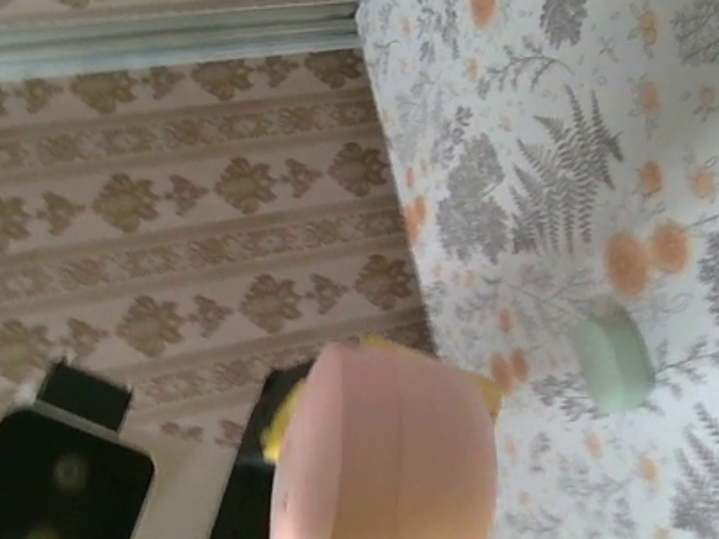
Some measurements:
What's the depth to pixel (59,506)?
15.9 centimetres
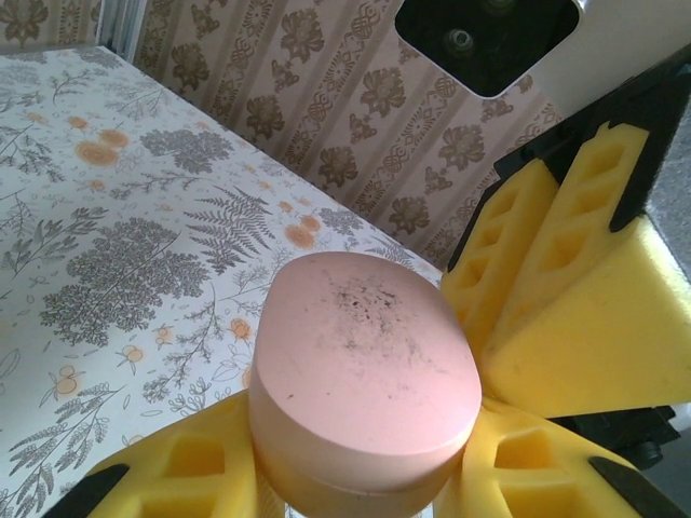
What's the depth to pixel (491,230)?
11.4 centimetres
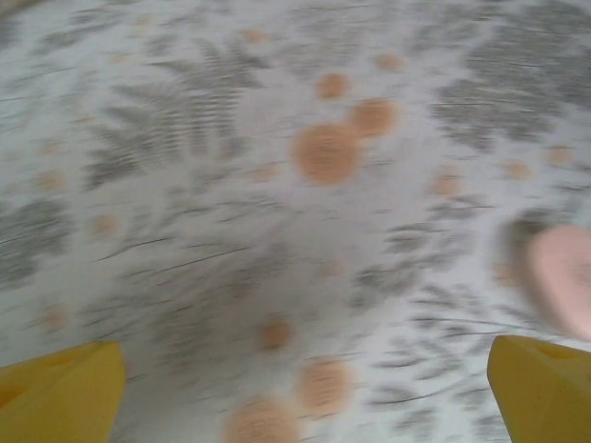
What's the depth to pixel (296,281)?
21.9 centimetres
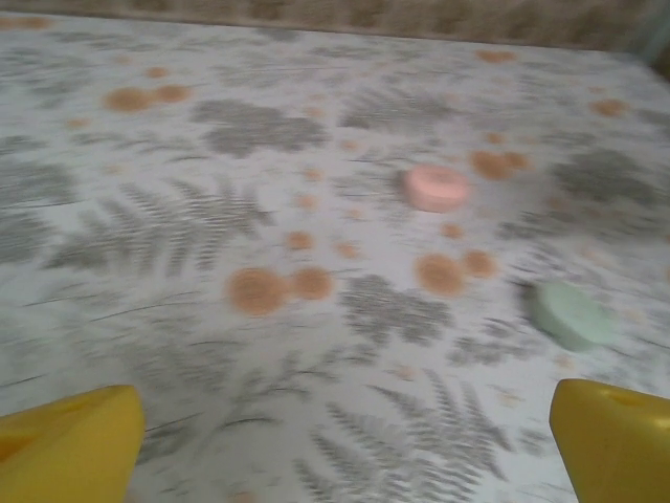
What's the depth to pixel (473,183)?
41.3 centimetres
